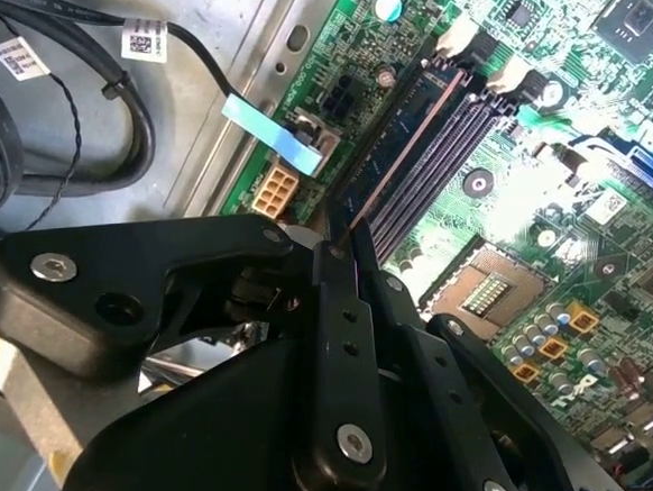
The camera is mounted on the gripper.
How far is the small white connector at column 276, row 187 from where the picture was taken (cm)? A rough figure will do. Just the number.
16
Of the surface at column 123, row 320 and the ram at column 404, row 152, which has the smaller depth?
surface at column 123, row 320
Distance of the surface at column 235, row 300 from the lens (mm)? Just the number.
108
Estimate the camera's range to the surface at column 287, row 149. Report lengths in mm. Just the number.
142
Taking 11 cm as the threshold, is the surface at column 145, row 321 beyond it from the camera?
No.
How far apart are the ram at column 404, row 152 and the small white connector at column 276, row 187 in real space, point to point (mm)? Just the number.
46
